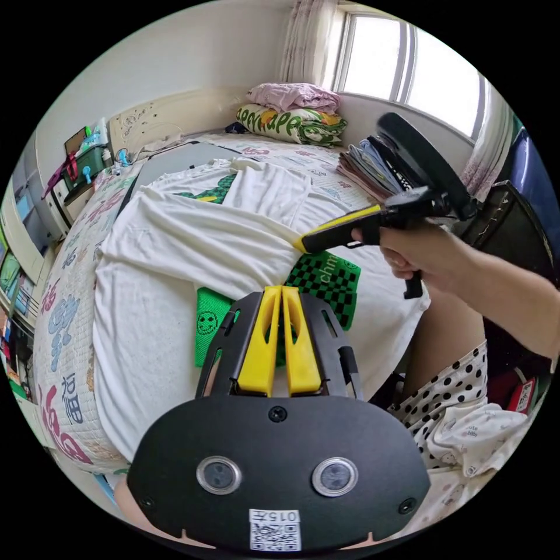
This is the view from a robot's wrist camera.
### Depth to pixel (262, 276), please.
26.6 cm

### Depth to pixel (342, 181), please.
69.2 cm

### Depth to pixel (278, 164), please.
73.5 cm

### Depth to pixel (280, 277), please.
26.5 cm

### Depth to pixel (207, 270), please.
27.4 cm

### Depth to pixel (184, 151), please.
96.1 cm

